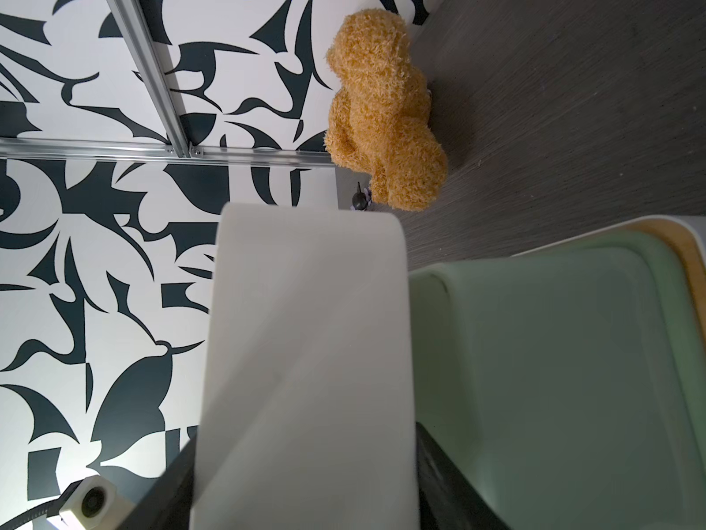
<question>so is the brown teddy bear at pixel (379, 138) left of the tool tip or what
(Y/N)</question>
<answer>N</answer>
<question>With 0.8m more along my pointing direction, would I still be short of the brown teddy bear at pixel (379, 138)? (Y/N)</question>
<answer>N</answer>
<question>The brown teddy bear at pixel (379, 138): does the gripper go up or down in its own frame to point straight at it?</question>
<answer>up</answer>
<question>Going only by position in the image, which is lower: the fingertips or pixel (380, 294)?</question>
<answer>the fingertips</answer>
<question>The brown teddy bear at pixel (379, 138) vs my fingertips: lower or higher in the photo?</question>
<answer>higher</answer>
